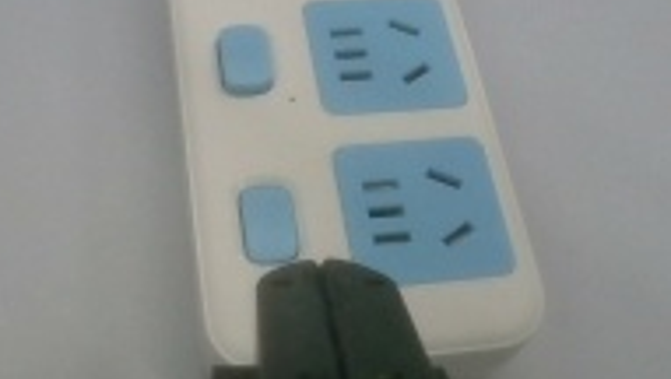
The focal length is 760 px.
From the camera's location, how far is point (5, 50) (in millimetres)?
208

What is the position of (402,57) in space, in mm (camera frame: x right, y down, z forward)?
(15, -31, 189)

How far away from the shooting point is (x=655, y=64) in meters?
0.242

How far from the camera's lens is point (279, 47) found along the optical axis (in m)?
0.186

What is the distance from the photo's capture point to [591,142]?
0.735ft

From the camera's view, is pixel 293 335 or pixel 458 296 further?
pixel 458 296

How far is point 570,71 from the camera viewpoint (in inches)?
9.28

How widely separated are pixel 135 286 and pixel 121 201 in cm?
2.4

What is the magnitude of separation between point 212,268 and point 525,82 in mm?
119

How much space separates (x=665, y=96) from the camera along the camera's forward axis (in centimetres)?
23.7

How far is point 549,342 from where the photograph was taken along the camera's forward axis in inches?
7.49

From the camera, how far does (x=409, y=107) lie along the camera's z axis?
18.2cm

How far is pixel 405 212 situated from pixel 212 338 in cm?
5.0

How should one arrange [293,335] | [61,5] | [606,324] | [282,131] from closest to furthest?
[293,335]
[282,131]
[606,324]
[61,5]

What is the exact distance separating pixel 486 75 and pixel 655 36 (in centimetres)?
5.7

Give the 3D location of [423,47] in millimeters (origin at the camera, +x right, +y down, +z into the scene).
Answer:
(20, -34, 191)

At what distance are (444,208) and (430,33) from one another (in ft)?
0.160

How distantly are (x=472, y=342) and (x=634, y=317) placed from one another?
0.063m

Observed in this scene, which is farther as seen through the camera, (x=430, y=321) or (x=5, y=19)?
(x=5, y=19)

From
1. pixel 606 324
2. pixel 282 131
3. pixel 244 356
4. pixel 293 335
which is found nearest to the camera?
pixel 293 335

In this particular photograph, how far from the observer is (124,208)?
19.0cm

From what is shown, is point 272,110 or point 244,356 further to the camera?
point 272,110

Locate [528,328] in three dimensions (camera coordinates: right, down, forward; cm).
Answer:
(3.9, 2.9, 15.9)
